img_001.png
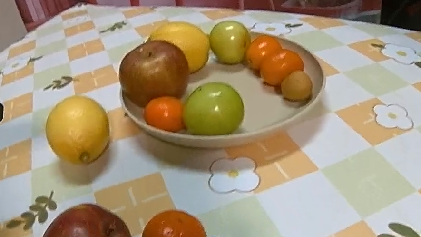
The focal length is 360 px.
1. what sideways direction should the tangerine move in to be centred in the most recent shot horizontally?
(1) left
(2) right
(1)
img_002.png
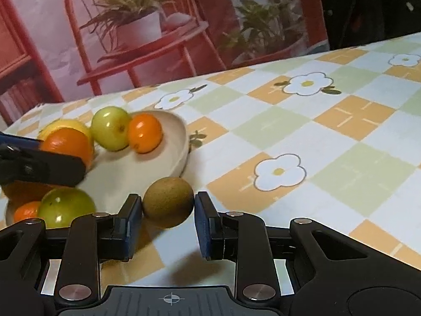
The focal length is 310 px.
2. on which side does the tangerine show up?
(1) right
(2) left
(2)
